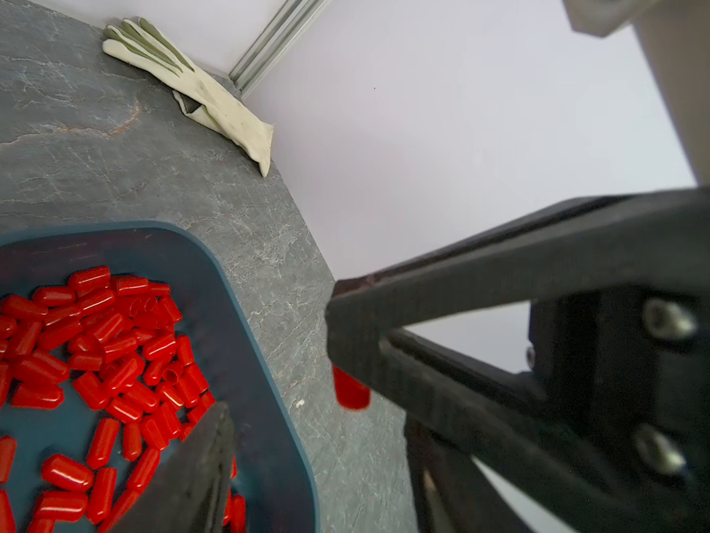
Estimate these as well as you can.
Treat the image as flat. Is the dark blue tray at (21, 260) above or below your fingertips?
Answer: Above
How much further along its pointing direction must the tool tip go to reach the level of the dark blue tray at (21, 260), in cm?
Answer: 9.9
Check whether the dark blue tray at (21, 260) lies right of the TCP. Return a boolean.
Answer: False
